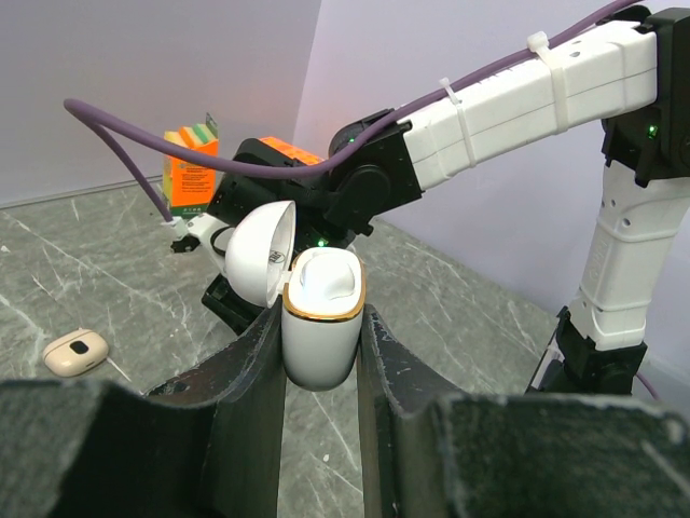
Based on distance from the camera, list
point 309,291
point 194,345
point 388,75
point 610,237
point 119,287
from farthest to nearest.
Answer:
point 388,75 > point 119,287 > point 194,345 > point 610,237 > point 309,291

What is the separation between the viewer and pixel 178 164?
2.131 ft

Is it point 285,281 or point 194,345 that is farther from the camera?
point 194,345

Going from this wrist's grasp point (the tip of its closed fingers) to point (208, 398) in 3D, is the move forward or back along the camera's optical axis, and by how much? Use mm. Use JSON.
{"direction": "back", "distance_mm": 81}

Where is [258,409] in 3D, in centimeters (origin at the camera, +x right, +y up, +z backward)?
(-1.7, -3.0, -8.4)

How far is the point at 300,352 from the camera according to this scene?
0.370ft

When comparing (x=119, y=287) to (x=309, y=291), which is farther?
(x=119, y=287)

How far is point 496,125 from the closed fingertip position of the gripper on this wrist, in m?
0.230

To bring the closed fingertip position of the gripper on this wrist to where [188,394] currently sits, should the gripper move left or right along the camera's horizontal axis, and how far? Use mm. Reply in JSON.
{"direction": "left", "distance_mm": 20}

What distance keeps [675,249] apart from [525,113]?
1.737 feet

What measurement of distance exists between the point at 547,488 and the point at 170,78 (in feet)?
2.761

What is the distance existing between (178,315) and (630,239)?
1.617ft

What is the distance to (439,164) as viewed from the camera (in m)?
0.318

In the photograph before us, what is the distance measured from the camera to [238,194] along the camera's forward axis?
32.3 centimetres

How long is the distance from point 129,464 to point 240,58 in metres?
0.900

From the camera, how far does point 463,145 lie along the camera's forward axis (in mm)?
313

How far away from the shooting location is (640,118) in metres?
0.322

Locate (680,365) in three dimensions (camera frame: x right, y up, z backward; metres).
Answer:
(0.564, -0.173, -0.698)

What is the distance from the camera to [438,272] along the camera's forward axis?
77.7 cm

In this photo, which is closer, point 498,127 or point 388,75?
point 498,127

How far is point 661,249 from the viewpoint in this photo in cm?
38.2

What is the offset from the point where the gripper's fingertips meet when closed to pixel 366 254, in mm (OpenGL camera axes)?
(46, 31, -616)

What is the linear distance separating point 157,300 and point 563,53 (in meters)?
0.499

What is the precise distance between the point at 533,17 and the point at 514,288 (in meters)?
0.473

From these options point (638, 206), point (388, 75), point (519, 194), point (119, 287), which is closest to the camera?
point (638, 206)

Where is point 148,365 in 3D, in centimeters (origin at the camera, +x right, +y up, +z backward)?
(-21.0, -11.1, -45.1)

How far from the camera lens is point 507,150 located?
320 mm
